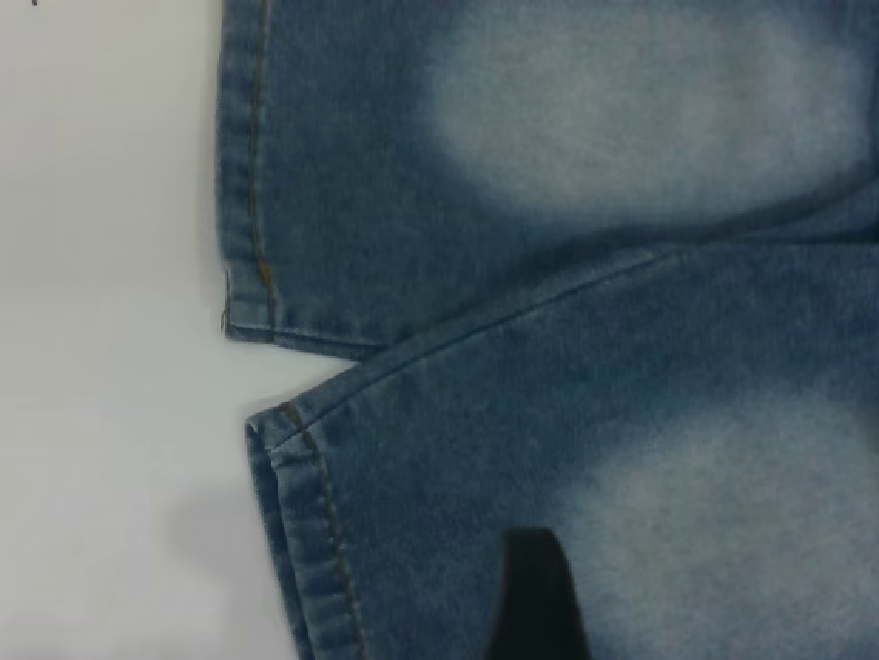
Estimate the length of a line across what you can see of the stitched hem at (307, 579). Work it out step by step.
Real span ≈ 2.0 cm
Edges: (280, 586), (348, 570)
Apparent span = √((348 − 280)² + (586 − 570)²) = 70 px
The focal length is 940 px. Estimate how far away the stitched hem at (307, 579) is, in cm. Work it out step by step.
Distance from the camera = focal length × real span / apparent span = 940 × 2.0 / 70 = 26.9 cm
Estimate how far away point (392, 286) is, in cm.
29.8
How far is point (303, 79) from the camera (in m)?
0.31
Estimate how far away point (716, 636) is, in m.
0.29
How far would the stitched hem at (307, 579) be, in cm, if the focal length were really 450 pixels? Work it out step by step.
Distance from the camera = focal length × real span / apparent span = 450 × 2.0 / 70 = 12.9 cm
